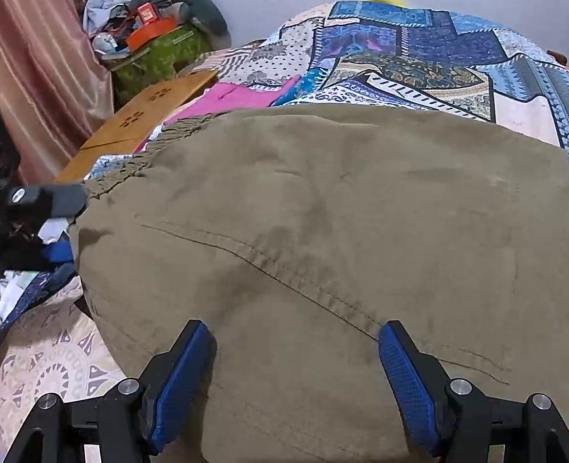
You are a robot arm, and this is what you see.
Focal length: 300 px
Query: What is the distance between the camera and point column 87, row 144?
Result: 72.1 cm
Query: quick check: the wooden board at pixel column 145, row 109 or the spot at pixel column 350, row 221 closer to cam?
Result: the spot at pixel column 350, row 221
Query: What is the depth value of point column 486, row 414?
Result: 5.3 cm
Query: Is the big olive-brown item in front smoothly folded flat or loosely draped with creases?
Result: loosely draped with creases
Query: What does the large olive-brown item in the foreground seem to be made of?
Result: It seems to be made of woven fabric with stitched seams.
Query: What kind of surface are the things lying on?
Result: patterned fabric
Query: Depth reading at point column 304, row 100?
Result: 28.9 cm
